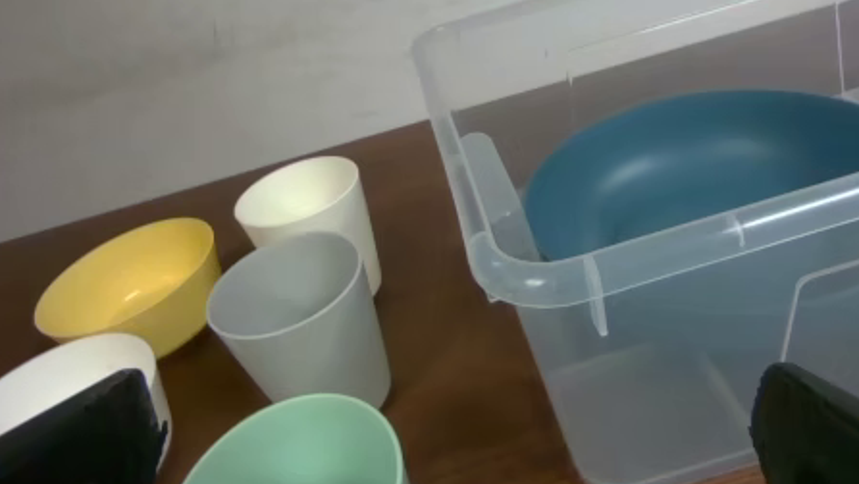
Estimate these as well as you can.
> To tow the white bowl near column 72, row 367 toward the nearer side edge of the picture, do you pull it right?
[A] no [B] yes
A
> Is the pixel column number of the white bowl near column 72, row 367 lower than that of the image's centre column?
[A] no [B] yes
B
